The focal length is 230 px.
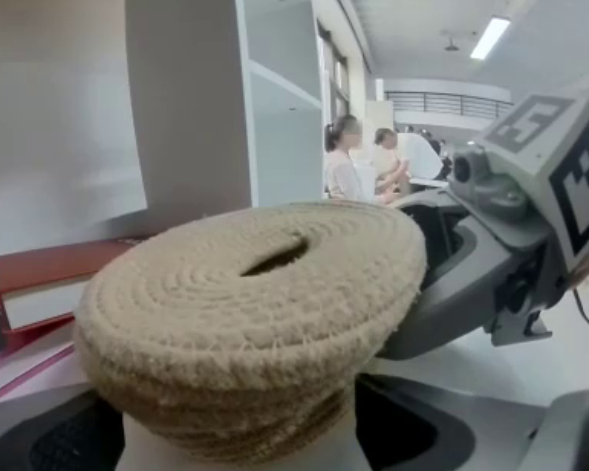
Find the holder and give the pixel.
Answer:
[254,311]

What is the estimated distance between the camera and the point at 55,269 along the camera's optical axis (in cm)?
13.1

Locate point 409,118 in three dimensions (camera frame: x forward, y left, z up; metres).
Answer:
(4.807, -2.526, 2.555)

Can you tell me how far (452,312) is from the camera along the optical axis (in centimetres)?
9.0

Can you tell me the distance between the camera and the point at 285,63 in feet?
1.449

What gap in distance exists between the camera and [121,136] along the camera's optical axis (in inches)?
15.24

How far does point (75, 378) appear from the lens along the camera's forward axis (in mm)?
107

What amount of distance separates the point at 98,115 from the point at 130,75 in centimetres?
13.3

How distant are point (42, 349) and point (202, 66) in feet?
1.111

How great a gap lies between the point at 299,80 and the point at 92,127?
1.359ft

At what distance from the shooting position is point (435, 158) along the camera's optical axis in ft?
8.044

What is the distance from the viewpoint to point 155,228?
35.2cm

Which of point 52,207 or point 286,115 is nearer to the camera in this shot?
point 52,207

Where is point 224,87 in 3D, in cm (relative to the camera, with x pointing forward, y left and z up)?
(23.5, 7.1, 16.8)

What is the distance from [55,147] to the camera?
265mm

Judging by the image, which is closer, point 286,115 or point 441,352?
point 441,352

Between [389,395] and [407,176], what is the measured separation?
2.875 metres

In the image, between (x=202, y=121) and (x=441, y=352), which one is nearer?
(x=441, y=352)
